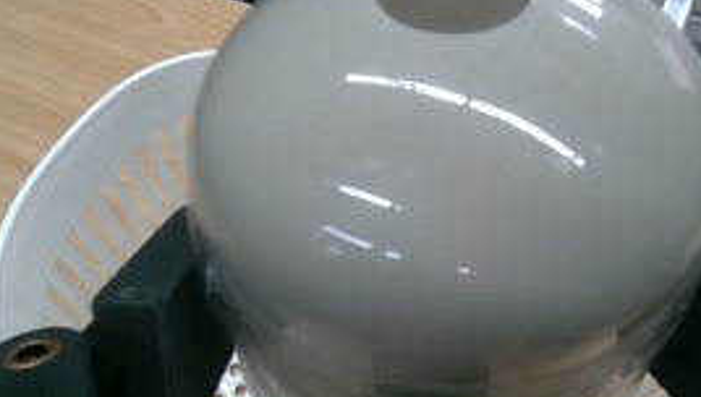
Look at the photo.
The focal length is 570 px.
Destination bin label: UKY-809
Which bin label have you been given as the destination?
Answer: The destination bin label is UKY-809.
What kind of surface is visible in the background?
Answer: There is a light brown wood-grain surface, like a tabletop.
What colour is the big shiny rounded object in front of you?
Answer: Glossy grey
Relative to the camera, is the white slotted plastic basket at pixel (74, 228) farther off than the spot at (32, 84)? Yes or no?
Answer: no
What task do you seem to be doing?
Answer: Picking up or placing an object at a basket
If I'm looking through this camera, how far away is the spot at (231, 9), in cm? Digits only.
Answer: 36.9
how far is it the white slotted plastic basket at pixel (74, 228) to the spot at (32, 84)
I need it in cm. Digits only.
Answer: 21.9
